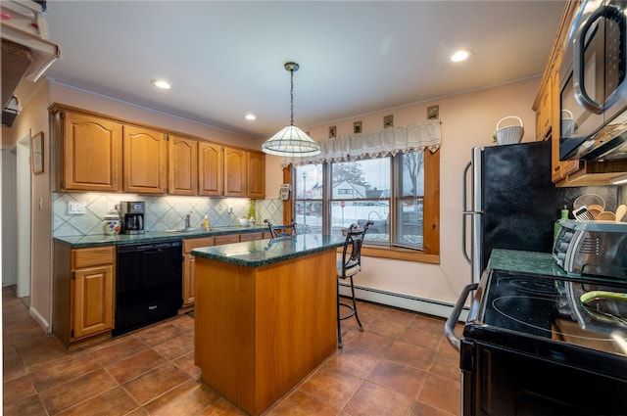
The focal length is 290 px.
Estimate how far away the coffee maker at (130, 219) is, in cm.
318.4
